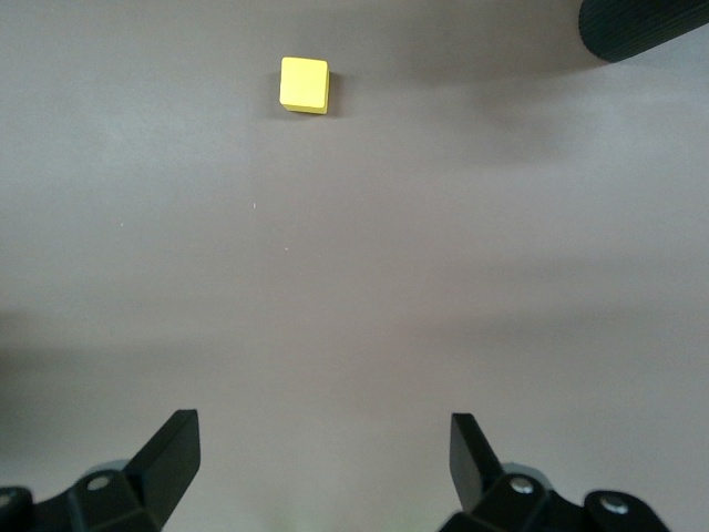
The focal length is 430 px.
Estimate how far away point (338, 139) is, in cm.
52.9
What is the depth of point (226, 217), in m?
0.549
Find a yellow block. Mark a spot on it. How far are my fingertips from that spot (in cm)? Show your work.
Where the fingertips would meet: at (329, 423), depth: about 16.4 cm
Yellow block: at (304, 77), depth: about 47.0 cm
Forward = object depth - fingertip depth = 47.0 - 16.4 = 30.6 cm
Right of the fingertips: about -4.8 cm
Down from the fingertips: about -27.0 cm
Total distance = sqrt(forward^2 + right^2 + down^2) = sqrt(30.6^2 + (-4.8)^2 + (-27.0)^2) = 41.1 cm
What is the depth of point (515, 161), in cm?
53.5
